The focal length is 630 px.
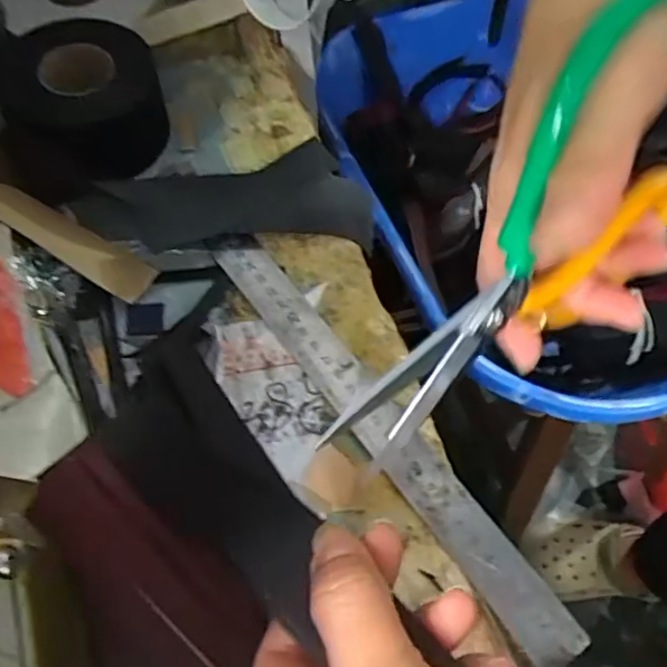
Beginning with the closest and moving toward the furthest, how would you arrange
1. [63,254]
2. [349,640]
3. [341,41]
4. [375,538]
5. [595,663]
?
[349,640] < [375,538] < [63,254] < [341,41] < [595,663]

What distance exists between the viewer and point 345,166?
1.769 ft

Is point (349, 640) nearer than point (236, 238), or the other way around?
point (349, 640)

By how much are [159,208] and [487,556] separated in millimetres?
239

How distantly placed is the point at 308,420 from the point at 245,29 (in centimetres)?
27.4

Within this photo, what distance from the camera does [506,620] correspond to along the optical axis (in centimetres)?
26.7

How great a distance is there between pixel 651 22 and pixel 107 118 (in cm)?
26.2

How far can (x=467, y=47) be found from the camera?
69.5 centimetres

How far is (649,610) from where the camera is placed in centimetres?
90.8

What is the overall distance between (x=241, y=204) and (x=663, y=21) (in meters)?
0.227

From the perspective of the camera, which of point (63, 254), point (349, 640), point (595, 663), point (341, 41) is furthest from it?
point (595, 663)

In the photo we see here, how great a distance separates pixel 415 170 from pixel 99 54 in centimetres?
35.9

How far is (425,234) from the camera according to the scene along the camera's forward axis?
591mm

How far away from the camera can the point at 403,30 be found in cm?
67.3

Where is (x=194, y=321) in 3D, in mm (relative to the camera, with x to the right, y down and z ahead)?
(-72, -6, 324)

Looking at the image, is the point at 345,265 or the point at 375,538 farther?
the point at 345,265

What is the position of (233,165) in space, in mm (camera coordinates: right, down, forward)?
(-59, -99, 369)

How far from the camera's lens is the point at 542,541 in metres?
0.908

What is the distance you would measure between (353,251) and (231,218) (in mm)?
69

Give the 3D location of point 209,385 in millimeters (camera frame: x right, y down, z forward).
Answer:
(-61, 25, 308)

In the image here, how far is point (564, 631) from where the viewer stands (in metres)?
0.267

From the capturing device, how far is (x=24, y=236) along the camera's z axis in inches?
12.35

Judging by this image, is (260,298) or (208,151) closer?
(260,298)
